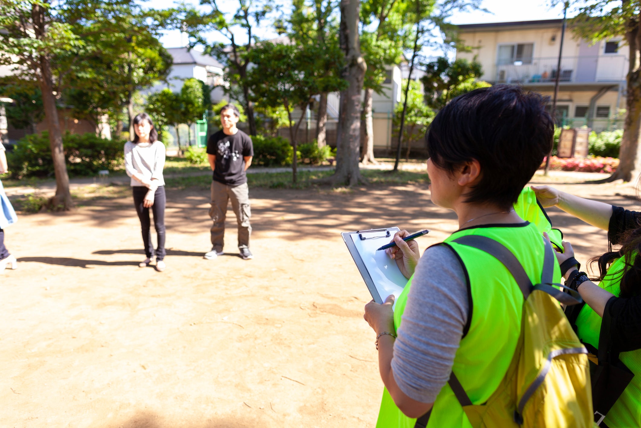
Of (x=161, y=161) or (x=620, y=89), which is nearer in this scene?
(x=161, y=161)

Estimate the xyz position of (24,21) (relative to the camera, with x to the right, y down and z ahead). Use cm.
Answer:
(-508, -330, 718)

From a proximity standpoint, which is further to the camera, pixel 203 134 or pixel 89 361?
pixel 203 134

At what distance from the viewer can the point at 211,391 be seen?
283cm

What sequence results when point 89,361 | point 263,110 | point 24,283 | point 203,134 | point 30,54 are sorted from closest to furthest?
point 89,361
point 24,283
point 30,54
point 263,110
point 203,134

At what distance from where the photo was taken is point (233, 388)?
286cm

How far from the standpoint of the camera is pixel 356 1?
1106cm

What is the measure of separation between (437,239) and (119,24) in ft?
22.9

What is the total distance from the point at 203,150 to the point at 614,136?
1838 centimetres

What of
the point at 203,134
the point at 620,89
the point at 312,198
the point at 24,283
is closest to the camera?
the point at 24,283

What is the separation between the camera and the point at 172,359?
3213mm

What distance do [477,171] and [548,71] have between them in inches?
1026

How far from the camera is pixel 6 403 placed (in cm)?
267

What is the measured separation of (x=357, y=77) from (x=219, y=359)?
385 inches

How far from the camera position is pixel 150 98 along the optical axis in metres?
19.0

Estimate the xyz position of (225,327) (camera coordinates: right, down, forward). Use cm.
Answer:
(-85, 101, 373)

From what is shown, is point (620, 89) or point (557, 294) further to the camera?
point (620, 89)

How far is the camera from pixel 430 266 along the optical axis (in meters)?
0.95

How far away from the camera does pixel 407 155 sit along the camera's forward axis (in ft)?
67.7

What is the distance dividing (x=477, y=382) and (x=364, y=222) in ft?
22.4

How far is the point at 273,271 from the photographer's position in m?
5.16

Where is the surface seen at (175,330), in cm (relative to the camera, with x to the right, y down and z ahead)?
(-128, 102, 367)

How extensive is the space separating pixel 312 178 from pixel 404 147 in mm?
10679
